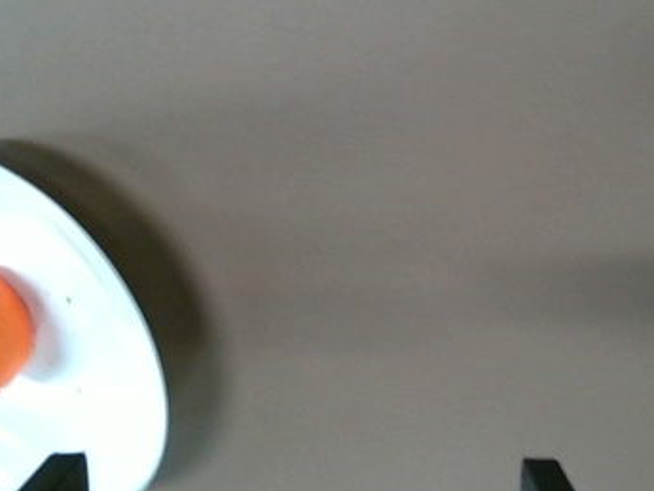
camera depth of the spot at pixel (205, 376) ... 395 mm
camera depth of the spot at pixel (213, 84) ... 320 mm
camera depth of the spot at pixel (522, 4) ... 255 mm
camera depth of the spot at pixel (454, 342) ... 325 mm
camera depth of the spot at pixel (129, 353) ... 398 mm
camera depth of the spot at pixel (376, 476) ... 376 mm
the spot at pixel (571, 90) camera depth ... 261 mm
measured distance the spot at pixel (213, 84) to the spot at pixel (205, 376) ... 159 mm
